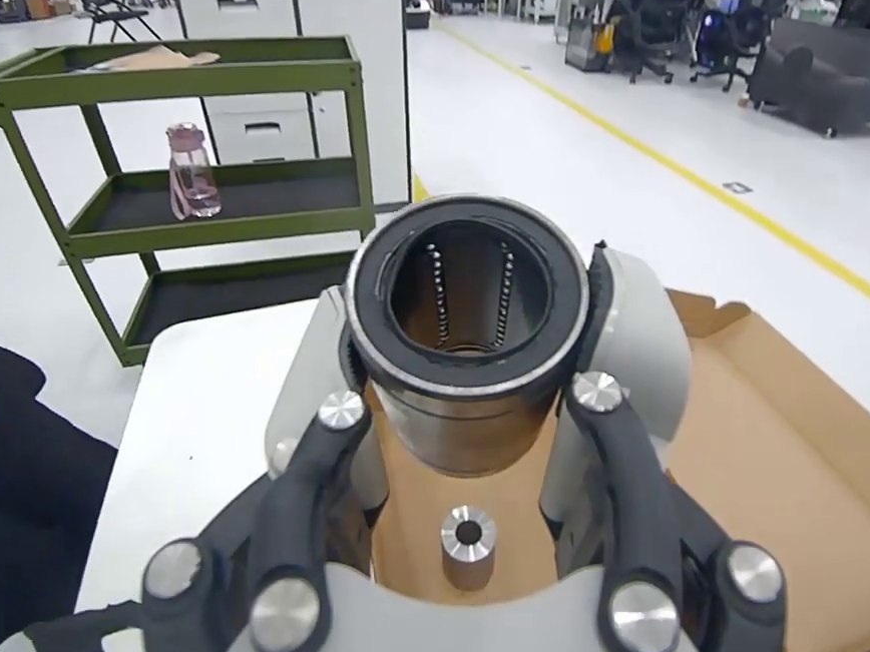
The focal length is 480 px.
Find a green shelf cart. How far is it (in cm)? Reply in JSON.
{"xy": [282, 198], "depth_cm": 117.3}
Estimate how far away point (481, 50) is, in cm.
423.2
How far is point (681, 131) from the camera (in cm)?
265.5
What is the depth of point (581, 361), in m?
0.100
